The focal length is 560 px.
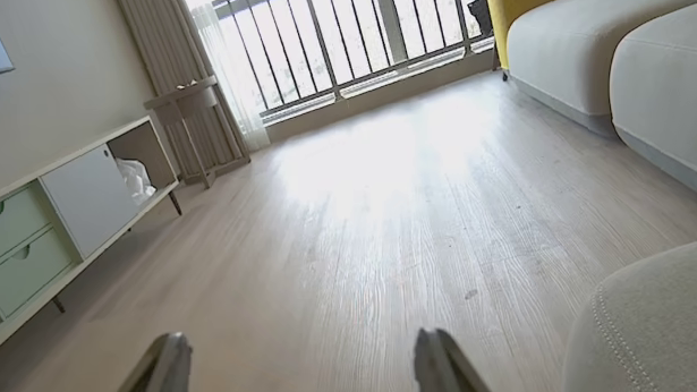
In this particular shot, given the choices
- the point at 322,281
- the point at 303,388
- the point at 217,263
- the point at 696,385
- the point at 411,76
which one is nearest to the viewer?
the point at 696,385

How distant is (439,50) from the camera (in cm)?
370.2

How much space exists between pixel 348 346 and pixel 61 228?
1152mm

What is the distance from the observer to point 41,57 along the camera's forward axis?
8.275ft

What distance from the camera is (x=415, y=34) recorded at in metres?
3.722

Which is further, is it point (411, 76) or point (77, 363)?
point (411, 76)

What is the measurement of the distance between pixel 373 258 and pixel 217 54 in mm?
2372

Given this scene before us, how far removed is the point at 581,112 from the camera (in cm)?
177.0

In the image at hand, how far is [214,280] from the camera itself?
176.3cm

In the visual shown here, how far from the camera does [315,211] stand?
2.084 meters

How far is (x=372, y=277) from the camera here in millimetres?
1432

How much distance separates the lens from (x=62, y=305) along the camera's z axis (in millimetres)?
2026

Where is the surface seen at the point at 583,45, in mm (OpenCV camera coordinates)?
(647, -410, 1674)

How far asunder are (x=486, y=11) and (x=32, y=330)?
2701 mm

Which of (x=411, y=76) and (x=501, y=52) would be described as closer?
(x=501, y=52)

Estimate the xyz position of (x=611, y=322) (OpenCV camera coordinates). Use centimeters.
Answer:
(20.6, 10.0, 45.3)

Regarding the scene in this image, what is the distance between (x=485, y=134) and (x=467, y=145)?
0.321 feet

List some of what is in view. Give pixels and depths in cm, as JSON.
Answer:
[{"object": "balcony railing", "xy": [356, 19], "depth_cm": 370.7}]
